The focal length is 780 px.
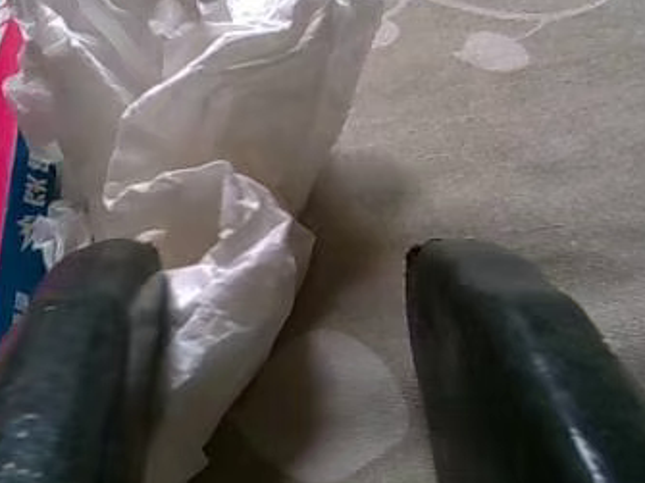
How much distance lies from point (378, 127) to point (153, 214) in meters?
0.04

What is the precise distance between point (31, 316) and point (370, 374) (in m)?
0.05

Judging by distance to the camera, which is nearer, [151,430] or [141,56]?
[151,430]

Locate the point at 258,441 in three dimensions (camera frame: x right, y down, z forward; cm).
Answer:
(-0.9, 2.7, 10.3)

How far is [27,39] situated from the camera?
11.1 cm

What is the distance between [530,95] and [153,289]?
0.07 metres

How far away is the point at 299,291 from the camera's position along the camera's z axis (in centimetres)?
11.0

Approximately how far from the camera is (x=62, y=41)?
110 mm

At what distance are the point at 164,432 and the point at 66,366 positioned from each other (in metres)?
0.03

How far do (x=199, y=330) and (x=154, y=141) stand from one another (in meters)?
0.03

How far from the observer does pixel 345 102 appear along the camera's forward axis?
0.12 meters

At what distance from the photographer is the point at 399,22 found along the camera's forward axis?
0.423 ft

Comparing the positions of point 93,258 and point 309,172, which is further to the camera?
point 309,172

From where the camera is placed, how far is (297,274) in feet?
0.34

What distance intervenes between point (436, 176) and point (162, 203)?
0.04 meters

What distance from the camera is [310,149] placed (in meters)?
0.12

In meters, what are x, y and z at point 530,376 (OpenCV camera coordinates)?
(0.019, 0.013, 0.073)

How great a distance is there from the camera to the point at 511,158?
0.387 ft

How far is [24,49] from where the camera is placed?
11.3 cm

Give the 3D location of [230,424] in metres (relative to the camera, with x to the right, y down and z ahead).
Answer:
(-0.013, 0.025, 0.103)
